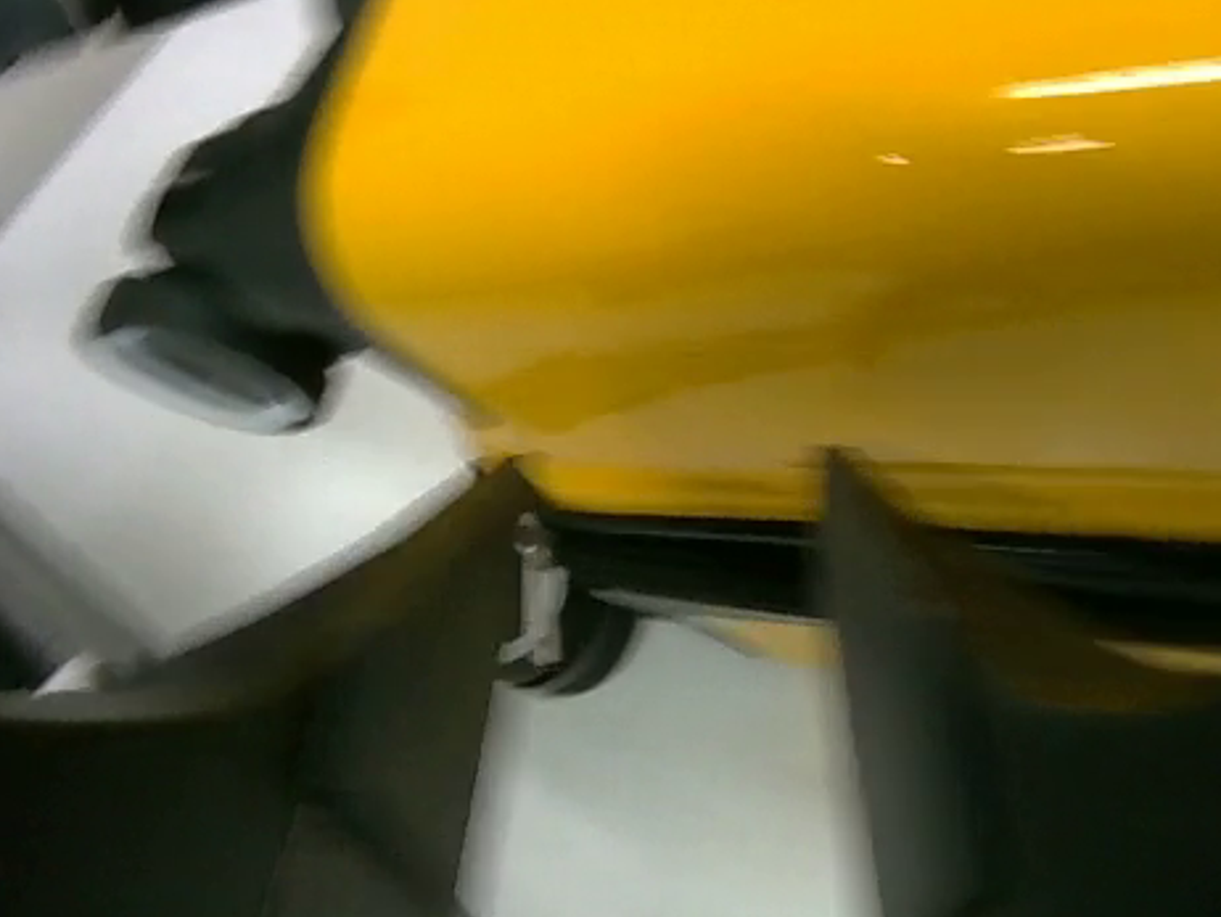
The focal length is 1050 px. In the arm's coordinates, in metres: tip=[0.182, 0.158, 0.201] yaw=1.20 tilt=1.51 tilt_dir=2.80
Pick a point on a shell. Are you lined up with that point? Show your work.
Shell: at (915, 40)
Where the gripper would land if it went straight down: (757, 561)
Offset right in the picture ≈ 0.049 m
Offset up in the picture ≈ 0.021 m
Picture right, in the arm's axes = (cos(yaw), sin(yaw)) = (cos(1.20), sin(1.20)) = (0.362, 0.932)
Picture up, in the arm's axes = (-sin(yaw), cos(yaw)) = (-0.932, 0.362)
Move = offset right · picture right + offset up · picture up = 0.049 · (0.362, 0.932) + 0.021 · (-0.932, 0.362) = (-0.002, 0.053) m
Goal = tip + move = (0.182, 0.158) + (-0.002, 0.053) = (0.180, 0.211) m
Distance to move = √((-0.002)² + 0.053²) = 0.053 m
Lined up (within 0.02 m)? 0.053 ≥ 0.02, so no
